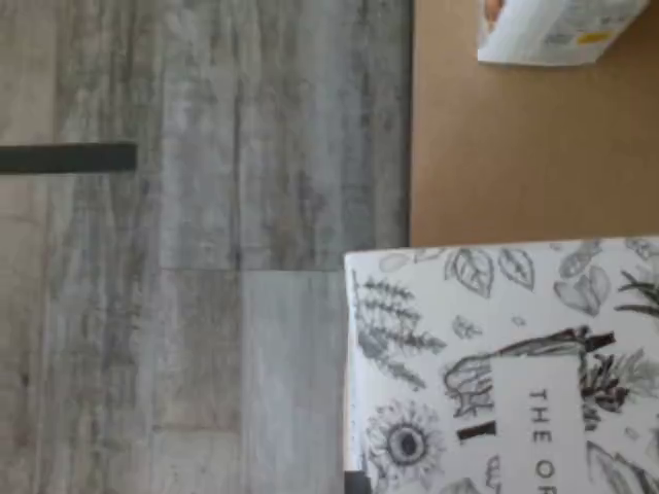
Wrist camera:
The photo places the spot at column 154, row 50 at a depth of 40.1 cm.
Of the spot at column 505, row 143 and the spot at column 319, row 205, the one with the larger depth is the spot at column 319, row 205.
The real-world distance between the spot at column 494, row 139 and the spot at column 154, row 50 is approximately 22.8 cm.
